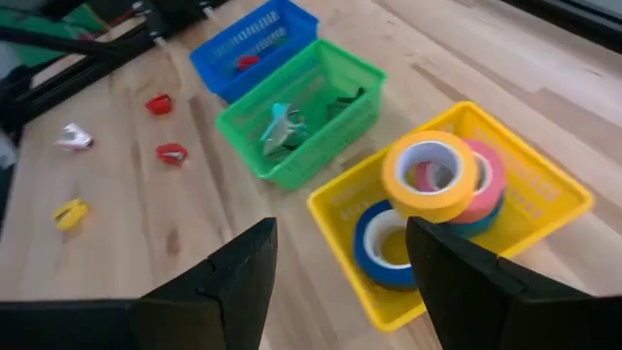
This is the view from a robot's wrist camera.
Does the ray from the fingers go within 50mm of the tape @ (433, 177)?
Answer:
No
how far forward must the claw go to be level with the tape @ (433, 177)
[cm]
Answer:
12.2cm
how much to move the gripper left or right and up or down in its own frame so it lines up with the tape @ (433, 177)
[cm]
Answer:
Right: 7.6cm, down: 2.7cm
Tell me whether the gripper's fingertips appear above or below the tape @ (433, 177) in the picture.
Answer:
Below
